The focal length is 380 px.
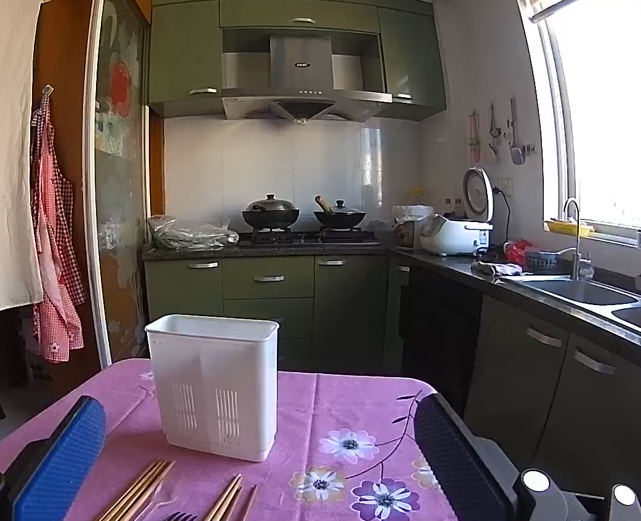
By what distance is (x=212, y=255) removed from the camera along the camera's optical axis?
1847mm

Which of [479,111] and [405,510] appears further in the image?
[479,111]

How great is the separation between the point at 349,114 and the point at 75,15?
1.642 m

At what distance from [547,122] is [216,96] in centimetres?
168.0

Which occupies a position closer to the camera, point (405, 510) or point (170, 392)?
point (405, 510)

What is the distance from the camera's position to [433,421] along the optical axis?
99 mm

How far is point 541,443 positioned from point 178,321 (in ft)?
2.989

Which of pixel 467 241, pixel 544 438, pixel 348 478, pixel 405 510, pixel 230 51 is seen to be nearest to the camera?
pixel 405 510

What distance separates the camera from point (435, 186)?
2369 millimetres

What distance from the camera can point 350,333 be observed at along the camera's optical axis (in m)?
2.032

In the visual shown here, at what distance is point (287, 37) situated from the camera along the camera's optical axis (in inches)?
78.10

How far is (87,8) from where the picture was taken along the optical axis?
108.0 centimetres

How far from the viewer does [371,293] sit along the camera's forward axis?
6.589ft

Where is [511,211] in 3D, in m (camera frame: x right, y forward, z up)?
(0.962, 1.718, 0.259)

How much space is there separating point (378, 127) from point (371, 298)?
3.970 feet

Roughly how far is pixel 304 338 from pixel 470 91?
1712 millimetres

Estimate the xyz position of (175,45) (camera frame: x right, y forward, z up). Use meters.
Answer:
(-0.762, 1.799, 1.257)

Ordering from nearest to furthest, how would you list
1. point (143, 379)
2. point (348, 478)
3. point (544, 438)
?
point (348, 478) → point (143, 379) → point (544, 438)

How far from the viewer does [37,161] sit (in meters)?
1.096

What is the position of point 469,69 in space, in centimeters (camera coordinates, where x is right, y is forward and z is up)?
(90.8, 190.3, 111.9)

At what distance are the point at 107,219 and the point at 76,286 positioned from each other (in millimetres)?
332

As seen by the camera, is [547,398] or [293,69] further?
[293,69]

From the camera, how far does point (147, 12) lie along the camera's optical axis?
5.459 ft
